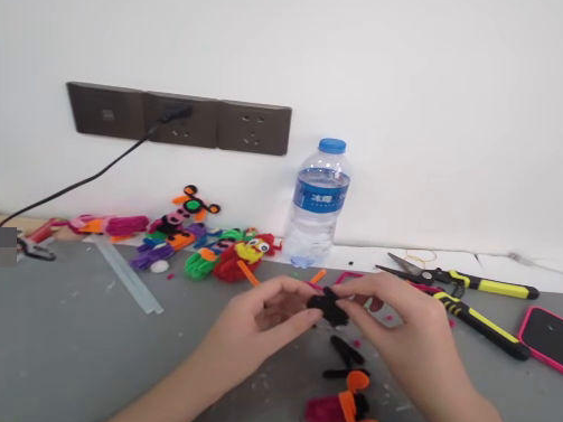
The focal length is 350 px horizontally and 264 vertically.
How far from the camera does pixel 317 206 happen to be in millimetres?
415

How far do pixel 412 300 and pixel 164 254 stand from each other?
0.316 metres

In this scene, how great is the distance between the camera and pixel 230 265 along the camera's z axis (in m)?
0.462

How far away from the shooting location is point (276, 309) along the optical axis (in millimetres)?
392

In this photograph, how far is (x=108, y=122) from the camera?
1.434ft

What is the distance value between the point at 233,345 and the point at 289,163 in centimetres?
25.1

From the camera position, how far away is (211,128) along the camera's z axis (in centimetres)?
42.0

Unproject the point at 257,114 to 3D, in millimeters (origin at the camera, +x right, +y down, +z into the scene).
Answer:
(-29, -148, 392)

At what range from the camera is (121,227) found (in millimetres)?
531

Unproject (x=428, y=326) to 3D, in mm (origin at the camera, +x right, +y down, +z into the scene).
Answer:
(112, 111, 285)

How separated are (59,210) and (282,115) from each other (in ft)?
1.341

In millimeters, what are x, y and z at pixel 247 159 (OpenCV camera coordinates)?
(-42, -88, 455)

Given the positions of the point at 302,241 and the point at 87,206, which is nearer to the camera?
the point at 302,241

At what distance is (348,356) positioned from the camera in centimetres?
39.5

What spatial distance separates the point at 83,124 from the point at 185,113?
12.9 centimetres

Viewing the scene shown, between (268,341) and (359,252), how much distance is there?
9.09 inches

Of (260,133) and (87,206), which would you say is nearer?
(260,133)

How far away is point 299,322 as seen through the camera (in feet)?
1.113

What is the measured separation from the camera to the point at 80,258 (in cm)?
52.0

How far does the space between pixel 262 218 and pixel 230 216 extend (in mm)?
48
